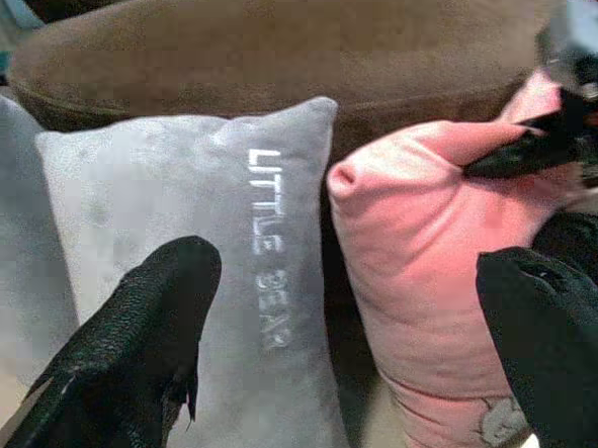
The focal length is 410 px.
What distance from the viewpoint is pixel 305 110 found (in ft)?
1.042

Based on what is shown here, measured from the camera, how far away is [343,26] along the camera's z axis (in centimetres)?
37.6

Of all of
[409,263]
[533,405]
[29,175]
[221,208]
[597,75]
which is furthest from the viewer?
[29,175]

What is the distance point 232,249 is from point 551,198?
268 millimetres

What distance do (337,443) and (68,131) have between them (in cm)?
41.6

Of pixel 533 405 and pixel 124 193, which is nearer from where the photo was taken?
pixel 533 405

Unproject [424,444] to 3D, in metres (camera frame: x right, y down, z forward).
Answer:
(0.142, 0.249, 0.459)

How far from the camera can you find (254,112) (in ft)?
1.199

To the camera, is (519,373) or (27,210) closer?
(519,373)

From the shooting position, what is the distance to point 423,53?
35.5cm

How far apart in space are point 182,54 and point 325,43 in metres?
0.134

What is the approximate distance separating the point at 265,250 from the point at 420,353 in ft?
0.644

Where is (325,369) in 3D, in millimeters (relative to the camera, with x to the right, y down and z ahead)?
(22, 125, 352)

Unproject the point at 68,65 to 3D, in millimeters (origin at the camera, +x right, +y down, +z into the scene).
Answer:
(-237, -164, 432)

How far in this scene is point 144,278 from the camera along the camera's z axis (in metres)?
0.076

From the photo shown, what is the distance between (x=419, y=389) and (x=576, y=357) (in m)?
0.400

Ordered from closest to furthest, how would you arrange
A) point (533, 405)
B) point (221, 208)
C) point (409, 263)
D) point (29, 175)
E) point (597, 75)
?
point (533, 405)
point (597, 75)
point (221, 208)
point (409, 263)
point (29, 175)

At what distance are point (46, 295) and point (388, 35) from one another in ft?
1.481

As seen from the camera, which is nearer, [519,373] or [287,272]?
[519,373]

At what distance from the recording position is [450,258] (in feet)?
1.111

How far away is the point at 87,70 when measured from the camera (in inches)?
16.48

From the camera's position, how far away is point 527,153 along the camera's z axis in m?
0.294

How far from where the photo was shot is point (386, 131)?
0.375 m
